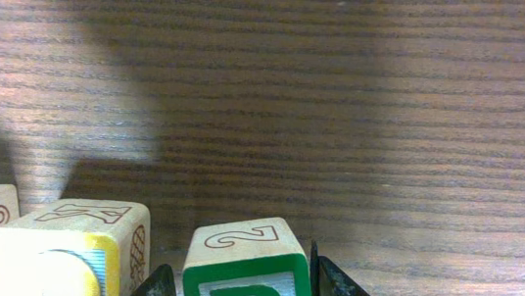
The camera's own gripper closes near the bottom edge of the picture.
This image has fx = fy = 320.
In this wrist-cam shot, should you move up or down to point straight at the wooden block @ (69, 270)?
Up, as the camera sees it.
Which way is the wooden block @ (69, 270) from the gripper, left or right?
Left, I think.
